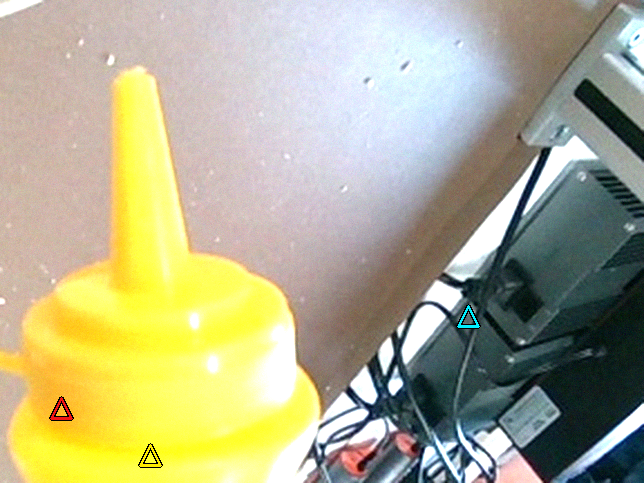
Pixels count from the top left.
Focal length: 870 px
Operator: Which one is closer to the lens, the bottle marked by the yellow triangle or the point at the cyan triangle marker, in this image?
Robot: The bottle marked by the yellow triangle
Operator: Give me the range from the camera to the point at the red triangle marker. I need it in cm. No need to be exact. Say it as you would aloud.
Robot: Twelve centimetres
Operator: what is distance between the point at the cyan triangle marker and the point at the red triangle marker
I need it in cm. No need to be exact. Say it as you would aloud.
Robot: Fifty-three centimetres
